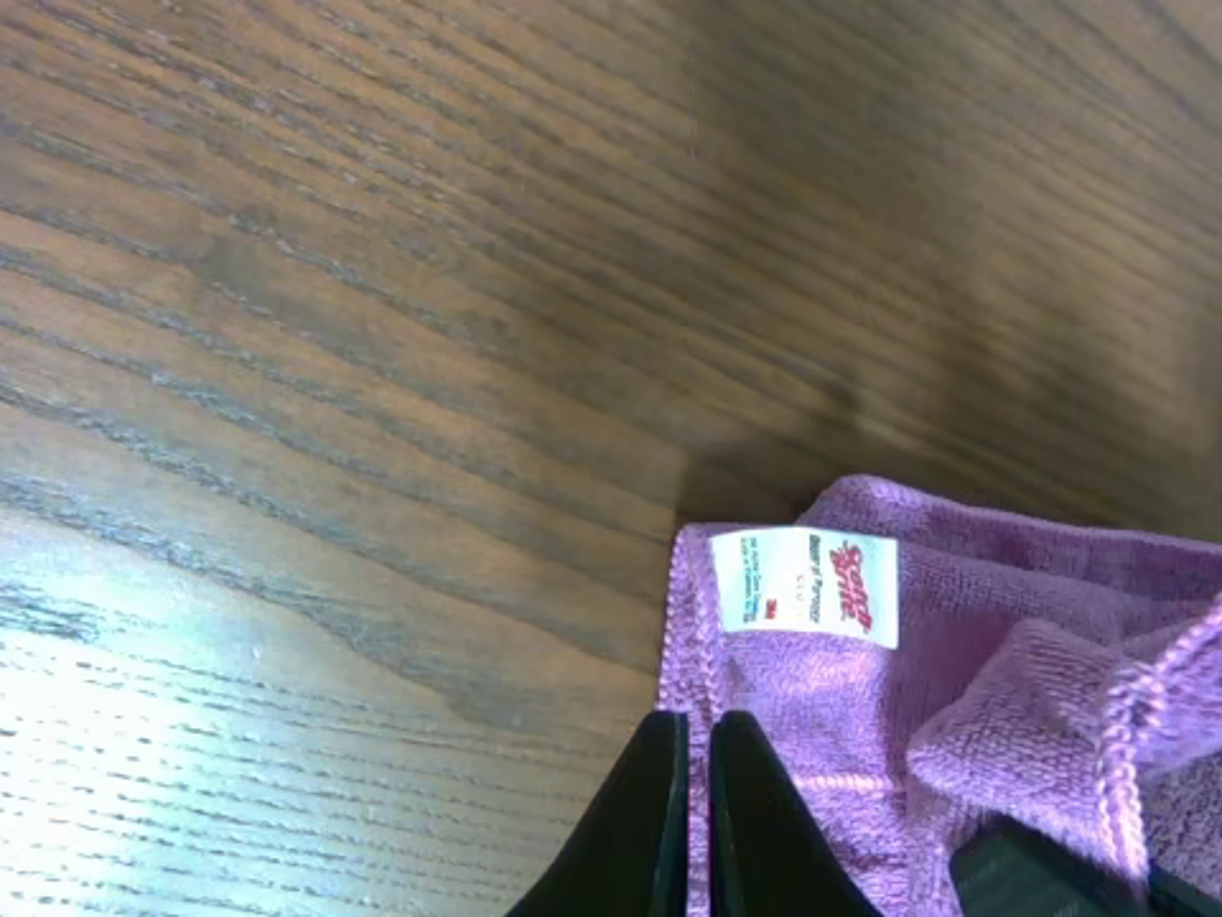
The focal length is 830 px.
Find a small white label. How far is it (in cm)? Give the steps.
Position in the image: (803, 576)
Opposite edges: (800, 631), (811, 529)
Size in the image = √((811 − 800)² + (631 − 529)²) = 103 px
Physical size ≈ 2.1 cm
Depth = focal length × physical size / size in the image = 830 × 2.1 / 103 = 16.9 cm
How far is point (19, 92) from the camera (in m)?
0.137
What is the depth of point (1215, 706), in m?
0.127
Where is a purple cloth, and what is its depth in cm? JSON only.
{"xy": [1090, 699], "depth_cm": 12.2}
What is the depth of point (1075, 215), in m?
0.208
